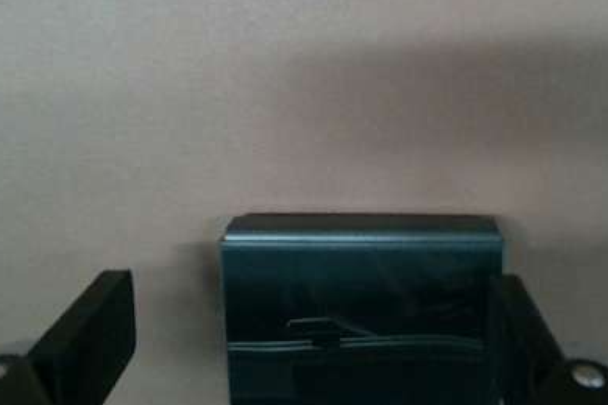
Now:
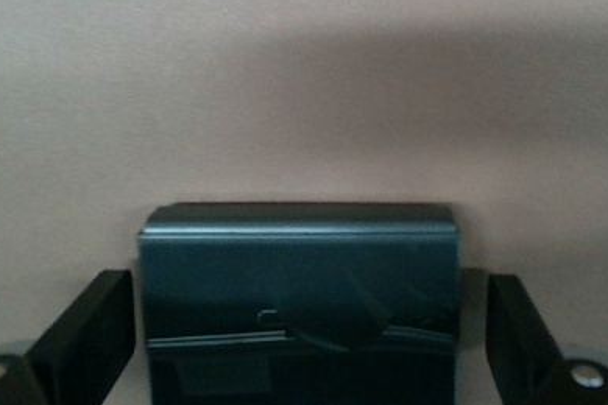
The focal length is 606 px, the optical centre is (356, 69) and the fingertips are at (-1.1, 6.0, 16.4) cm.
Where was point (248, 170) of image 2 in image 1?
[308, 183]
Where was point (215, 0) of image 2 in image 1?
[249, 14]
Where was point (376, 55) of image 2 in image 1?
[412, 70]
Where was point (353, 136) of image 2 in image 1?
[394, 148]
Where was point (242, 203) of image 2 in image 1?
[307, 214]
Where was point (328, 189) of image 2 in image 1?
[383, 200]
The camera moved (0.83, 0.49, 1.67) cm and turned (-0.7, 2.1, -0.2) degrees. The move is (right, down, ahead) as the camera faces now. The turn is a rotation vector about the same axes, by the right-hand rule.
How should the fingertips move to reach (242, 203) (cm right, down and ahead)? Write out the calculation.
In image 1: (307, 214)
Lens distortion: small
Corrected for the turn = (307, 214) rotated by (0.7, -2.1, 0.2) degrees = (284, 206)
Shift in x = 284 - 242 = 42 px
Pixels from centre = 284 - 356 = -72 px
Depth = (focal length * move right - pixels from centre * move ahead) / shift = (606 * 0.83 - (-72) * 1.67) / 42 = (502.98 - (-120.24)) / 42 = 623.22 / 42 = 14.8 cm
Right of the camera = (x - centre x) * depth / focal length = (242 - 356) * 14.8 / 606 = -2.8 cm
Down from the camera = (y - centre y) * depth / focal length = (203 - 69) * 14.8 / 606 = 3.3 cm
Offset = (right, down, depth) - fingertips = (-2.8, 3.3, 14.8) - (-1.1, 6.0, 16.4) = (-1.7, -2.7, -1.6) cm
Between the fingers? no
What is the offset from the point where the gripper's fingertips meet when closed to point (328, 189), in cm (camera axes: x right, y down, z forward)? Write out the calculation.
In image 1: (383, 200)
Lens distortion: small
Corrected for the turn = (383, 200) rotated by (0.7, -2.1, 0.2) degrees = (360, 192)
Shift in x = 360 - 328 = 32 px
Pixels from centre = 360 - 356 = 4 px
Depth = (focal length * move right - pixels from centre * move ahead) / shift = (606 * 0.83 - 4 * 1.67) / 32 = (502.98 - 6.68) / 32 = 496.3 / 32 = 15.5 cm
Right of the camera = (x - centre x) * depth / focal length = (328 - 356) * 15.5 / 606 = -0.7 cm
Down from the camera = (y - centre y) * depth / focal length = (189 - 69) * 15.5 / 606 = 3.1 cm
Offset = (right, down, depth) - fingertips = (-0.7, 3.1, 15.5) - (-1.1, 6.0, 16.4) = (0.4, -2.9, -0.9) cm
Between the fingers? no
